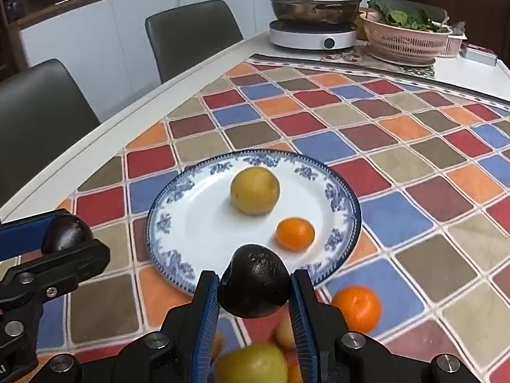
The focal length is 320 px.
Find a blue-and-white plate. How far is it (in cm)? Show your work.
Pixel: (195, 231)
Opposite edges: (146, 226), (360, 211)
Span in the image = √((360 - 146)² + (226 - 211)²) = 215 px
Actual span ≈ 22.0 cm
Depth = focal length · actual span / span in the image = 320 · 22.0 / 215 = 32.7 cm
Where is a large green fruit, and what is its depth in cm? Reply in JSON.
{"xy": [250, 377], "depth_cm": 17.2}
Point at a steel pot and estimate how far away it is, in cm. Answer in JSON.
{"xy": [320, 7], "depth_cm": 68.4}
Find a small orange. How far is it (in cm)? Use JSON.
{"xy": [360, 306], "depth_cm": 21.5}
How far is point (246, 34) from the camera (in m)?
1.787
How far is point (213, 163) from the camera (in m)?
0.401
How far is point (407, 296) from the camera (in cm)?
25.0
